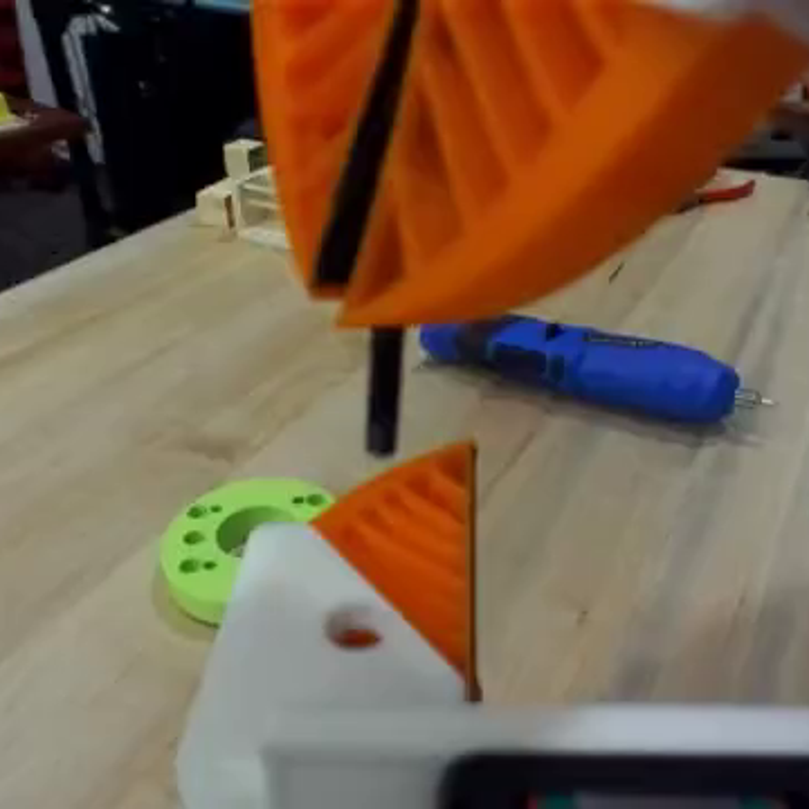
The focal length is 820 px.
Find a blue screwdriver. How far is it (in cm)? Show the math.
Position in the image: (652, 378)
Opposite edges: (589, 400), (603, 334)
Span in pixels = sqrt((603 - 589)^2 + (400 - 334)^2) = 67 px
Physical span: about 4.1 cm
Distance from the camera = focal length * physical span / span in pixels = 820 * 4.1 / 67 = 50.2 cm
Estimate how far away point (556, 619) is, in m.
0.374
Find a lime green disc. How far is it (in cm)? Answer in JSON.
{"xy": [203, 542], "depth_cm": 38.2}
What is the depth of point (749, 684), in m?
0.345
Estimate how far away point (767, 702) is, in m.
0.338
